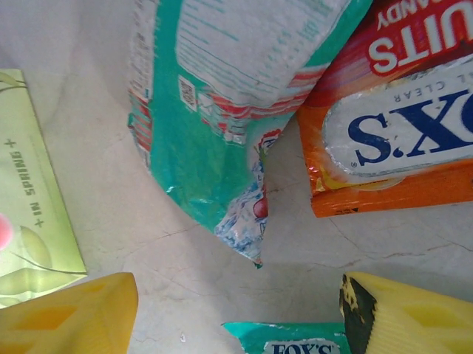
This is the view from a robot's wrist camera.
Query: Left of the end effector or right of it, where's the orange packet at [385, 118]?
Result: Looks like right.
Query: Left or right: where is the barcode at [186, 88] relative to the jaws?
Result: It's left for the barcode at [186, 88].
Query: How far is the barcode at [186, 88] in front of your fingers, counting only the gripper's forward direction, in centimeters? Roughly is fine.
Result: I'd say 5 cm.
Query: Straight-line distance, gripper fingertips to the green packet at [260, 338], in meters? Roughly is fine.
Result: 0.09 m.
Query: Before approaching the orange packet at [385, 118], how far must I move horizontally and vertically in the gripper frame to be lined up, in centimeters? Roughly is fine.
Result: Go 5 cm to the right and 5 cm up.
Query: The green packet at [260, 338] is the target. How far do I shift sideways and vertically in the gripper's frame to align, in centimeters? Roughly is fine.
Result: Aligning the claw with the green packet at [260, 338] in the gripper frame takes 1 cm to the right and 8 cm down.
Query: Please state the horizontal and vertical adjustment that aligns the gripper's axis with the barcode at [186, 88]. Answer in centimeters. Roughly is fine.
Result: To line the gripper up with the barcode at [186, 88] in its own frame, it should move 2 cm to the left and 5 cm up.
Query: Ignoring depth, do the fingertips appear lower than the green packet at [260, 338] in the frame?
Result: No.
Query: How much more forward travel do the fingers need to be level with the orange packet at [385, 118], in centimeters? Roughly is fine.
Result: The orange packet at [385, 118]: 3 cm.
